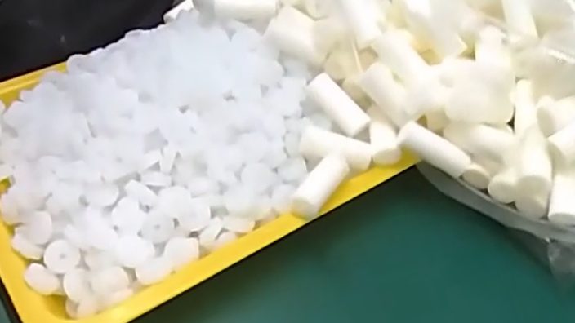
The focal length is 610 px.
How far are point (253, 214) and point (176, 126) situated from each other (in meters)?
0.08

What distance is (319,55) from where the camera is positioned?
47.8 centimetres

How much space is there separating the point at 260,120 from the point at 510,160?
0.17m

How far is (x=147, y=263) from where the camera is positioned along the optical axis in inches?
14.82

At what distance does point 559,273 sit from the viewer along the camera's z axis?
39.1 cm

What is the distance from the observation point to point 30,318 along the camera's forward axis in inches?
13.57

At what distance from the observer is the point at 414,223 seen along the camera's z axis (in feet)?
1.41

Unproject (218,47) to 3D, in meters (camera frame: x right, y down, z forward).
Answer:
(-0.054, -0.089, 0.475)

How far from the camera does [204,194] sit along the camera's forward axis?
39.8 centimetres

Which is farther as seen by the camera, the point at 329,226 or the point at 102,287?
the point at 329,226

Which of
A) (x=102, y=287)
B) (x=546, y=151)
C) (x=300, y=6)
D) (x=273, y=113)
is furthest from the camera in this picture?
(x=300, y=6)

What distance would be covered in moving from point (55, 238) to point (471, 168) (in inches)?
11.01

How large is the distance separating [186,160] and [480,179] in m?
0.20

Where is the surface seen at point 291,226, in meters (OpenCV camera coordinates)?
(0.003, 0.043, 0.398)

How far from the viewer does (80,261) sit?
0.38 metres

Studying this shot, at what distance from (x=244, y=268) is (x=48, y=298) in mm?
118

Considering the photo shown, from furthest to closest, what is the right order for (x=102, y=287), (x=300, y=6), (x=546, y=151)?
(x=300, y=6) → (x=546, y=151) → (x=102, y=287)

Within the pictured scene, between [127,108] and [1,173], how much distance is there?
0.360 ft

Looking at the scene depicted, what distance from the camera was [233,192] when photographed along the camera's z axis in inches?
16.02

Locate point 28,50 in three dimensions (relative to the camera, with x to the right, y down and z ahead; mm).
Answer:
(-224, -97, 527)

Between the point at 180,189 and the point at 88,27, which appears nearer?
the point at 180,189

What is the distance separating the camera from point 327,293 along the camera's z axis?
0.39 meters
